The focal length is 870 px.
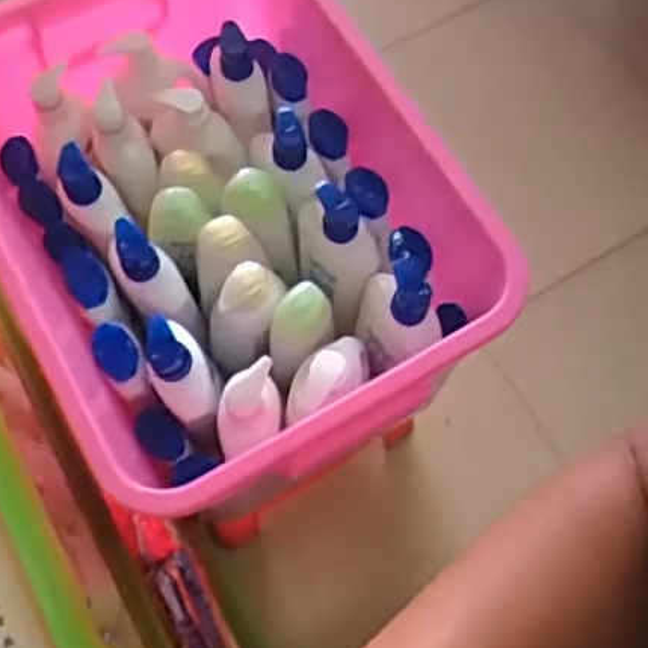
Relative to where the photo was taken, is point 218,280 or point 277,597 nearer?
point 218,280

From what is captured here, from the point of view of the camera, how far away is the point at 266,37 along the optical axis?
1034 mm

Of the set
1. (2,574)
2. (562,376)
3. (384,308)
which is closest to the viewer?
(2,574)

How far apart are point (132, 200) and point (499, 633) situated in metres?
0.725

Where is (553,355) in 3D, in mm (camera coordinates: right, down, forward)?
(409, 55, 1553)

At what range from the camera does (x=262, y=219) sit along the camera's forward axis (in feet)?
3.019

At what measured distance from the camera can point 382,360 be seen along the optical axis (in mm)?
885

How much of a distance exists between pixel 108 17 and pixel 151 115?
4.75 inches

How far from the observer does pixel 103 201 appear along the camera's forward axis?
878 millimetres

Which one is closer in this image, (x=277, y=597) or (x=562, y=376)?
(x=277, y=597)

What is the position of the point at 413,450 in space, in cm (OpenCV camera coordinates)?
(14.9, 21.0, 147.1)

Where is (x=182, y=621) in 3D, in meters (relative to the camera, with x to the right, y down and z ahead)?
(-0.186, 0.390, 1.181)

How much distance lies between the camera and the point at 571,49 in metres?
1.716

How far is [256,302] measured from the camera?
86.4 centimetres

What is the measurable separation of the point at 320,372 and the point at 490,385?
0.687 m

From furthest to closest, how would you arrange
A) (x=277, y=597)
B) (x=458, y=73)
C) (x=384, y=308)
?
(x=458, y=73)
(x=277, y=597)
(x=384, y=308)

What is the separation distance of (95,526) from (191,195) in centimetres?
34.8

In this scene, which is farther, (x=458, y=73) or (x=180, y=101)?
(x=458, y=73)

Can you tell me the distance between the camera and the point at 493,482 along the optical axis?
1458mm

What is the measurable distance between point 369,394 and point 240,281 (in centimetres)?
20.1

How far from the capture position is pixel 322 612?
138.5 cm

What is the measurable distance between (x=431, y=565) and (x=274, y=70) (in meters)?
0.868

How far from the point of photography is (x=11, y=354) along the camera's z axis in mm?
975
